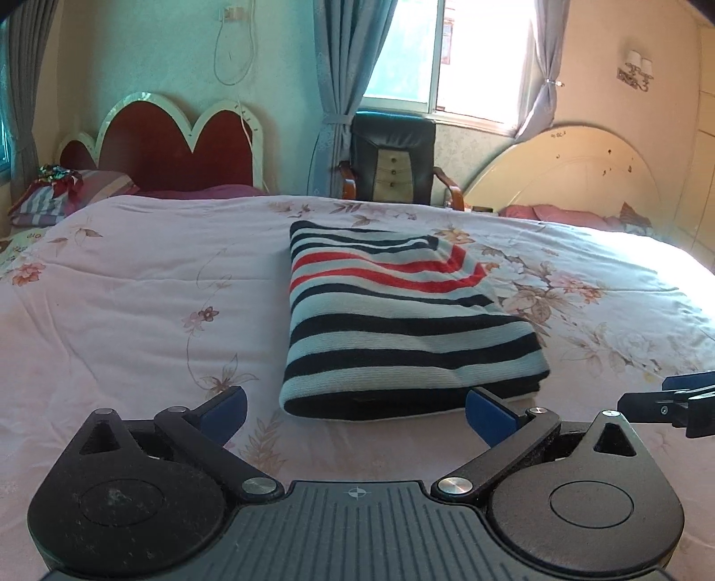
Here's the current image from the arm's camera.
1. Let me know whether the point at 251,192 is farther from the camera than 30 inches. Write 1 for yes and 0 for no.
1
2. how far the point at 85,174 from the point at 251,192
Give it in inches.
36.0 inches
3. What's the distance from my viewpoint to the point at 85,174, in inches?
44.4 inches
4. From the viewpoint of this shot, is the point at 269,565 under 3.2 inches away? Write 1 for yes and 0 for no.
1
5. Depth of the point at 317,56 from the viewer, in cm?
126.7 centimeters
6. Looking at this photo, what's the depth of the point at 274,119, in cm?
153.4 centimeters
